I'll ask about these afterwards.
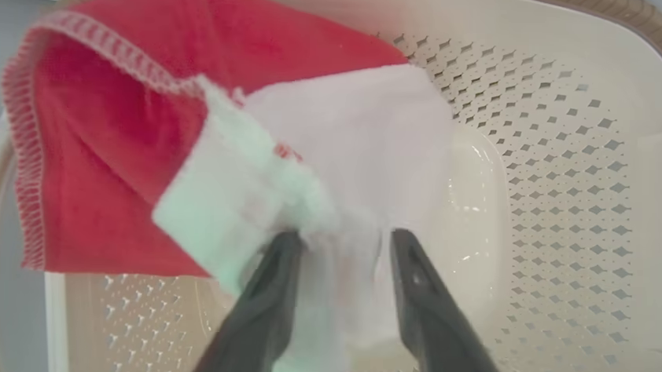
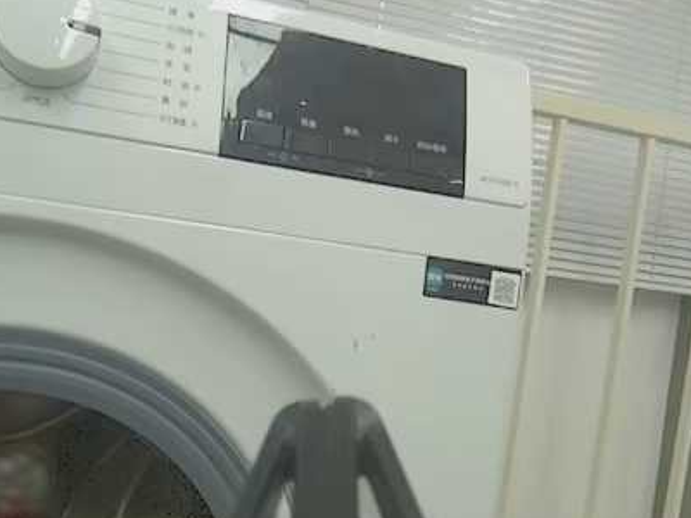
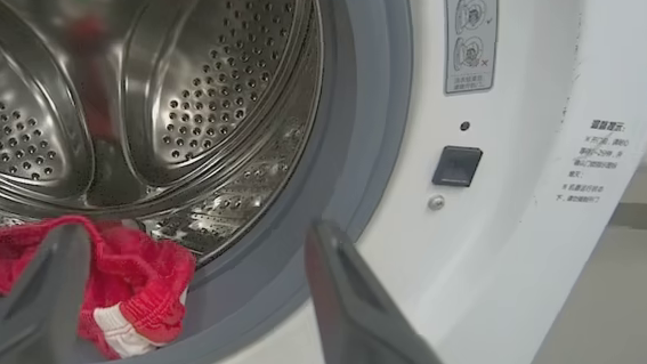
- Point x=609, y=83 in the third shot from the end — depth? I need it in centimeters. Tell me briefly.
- Roughly 17.0 cm.
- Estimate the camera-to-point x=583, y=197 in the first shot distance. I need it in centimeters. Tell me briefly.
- Approximately 19.5 cm.
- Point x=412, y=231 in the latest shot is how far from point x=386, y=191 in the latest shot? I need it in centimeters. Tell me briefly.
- Close to 3.1 cm.
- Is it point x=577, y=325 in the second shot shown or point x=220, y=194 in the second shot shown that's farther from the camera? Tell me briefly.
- Point x=577, y=325 in the second shot shown is farther.
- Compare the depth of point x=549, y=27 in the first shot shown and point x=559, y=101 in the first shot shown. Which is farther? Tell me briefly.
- Point x=559, y=101 in the first shot shown is the more distant one.
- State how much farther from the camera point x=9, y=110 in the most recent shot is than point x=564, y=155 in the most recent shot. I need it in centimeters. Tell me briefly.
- By about 19.9 cm.
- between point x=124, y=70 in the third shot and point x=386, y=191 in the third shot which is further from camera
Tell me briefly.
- Point x=124, y=70 in the third shot, by depth.
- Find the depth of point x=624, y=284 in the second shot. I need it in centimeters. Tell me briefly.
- Point x=624, y=284 in the second shot sits about 158.2 cm away.
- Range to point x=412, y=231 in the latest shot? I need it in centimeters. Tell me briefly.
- I'd estimate 32.2 cm.
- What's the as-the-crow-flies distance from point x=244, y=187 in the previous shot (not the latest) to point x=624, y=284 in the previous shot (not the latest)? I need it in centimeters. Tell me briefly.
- Roughly 125.3 cm in a straight line.
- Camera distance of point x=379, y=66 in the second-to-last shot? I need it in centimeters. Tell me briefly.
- Estimated at 50.3 cm.
